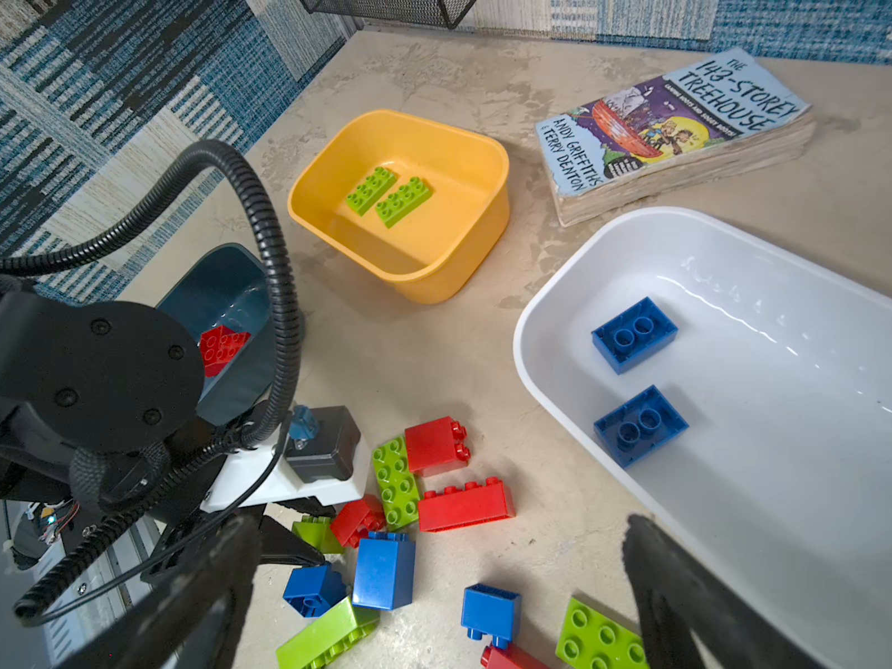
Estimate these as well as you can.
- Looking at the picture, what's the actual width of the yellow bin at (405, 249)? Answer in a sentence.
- The true width of the yellow bin at (405, 249) is 17.5 centimetres.
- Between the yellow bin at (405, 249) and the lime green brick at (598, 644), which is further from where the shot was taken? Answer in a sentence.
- From the camera's viewpoint, the farther of the lime green brick at (598, 644) and the yellow bin at (405, 249) is the yellow bin.
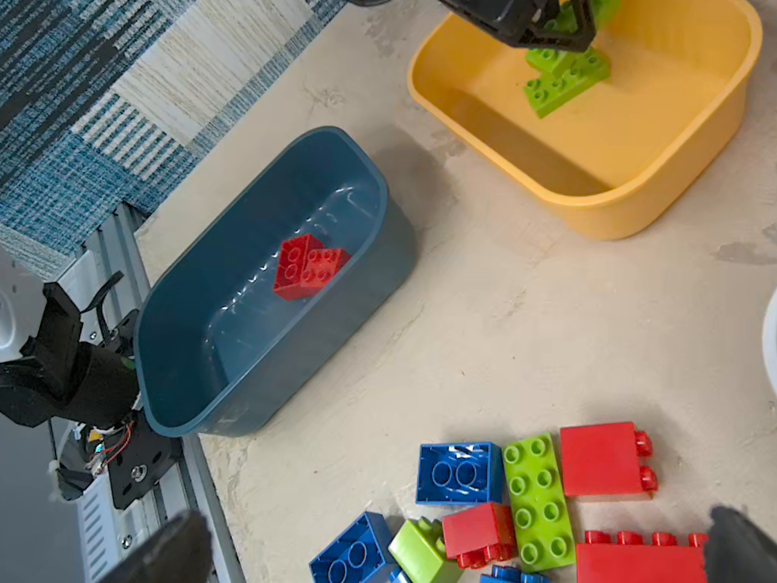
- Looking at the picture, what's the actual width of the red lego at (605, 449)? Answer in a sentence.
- The true width of the red lego at (605, 449) is 4.0 centimetres.
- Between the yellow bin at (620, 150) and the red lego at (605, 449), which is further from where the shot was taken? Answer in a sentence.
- From the camera's viewpoint, the farther of the red lego at (605, 449) and the yellow bin at (620, 150) is the yellow bin.
